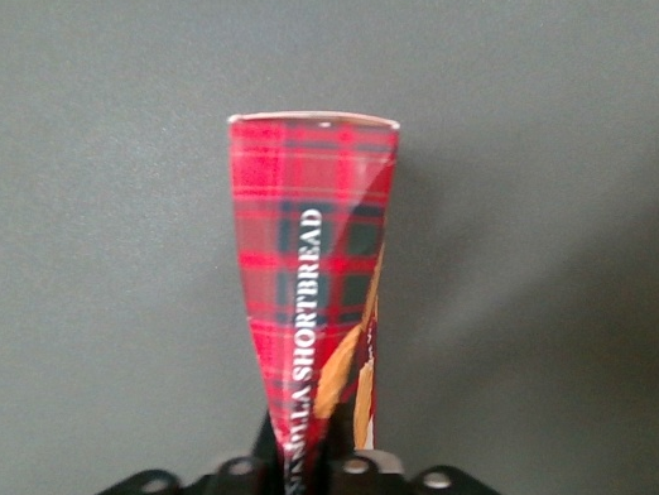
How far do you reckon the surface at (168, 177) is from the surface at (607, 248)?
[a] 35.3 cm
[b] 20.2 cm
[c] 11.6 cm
[b] 20.2 cm
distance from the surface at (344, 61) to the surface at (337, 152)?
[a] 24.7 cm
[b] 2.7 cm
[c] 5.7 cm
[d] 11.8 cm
[d] 11.8 cm
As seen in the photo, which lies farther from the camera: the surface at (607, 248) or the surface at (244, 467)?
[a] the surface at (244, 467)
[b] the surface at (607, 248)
[b] the surface at (607, 248)
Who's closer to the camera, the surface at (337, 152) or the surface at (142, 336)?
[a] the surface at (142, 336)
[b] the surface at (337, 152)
[b] the surface at (337, 152)
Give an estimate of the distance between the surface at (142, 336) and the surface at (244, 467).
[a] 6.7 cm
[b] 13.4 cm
[b] 13.4 cm
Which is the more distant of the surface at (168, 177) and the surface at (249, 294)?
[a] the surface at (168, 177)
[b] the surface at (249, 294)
[a] the surface at (168, 177)
